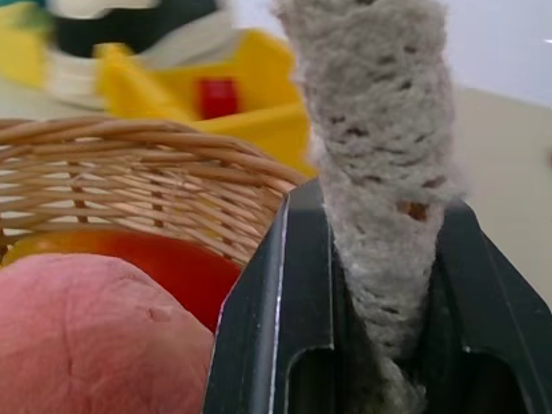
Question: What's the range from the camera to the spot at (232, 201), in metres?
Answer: 0.212

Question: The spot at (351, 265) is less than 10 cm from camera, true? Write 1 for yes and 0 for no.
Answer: 1

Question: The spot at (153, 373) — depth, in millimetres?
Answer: 108

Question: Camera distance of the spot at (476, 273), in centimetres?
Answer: 6.1

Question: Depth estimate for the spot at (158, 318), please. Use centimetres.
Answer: 12.0

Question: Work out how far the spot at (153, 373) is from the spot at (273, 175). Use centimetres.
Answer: 10.6

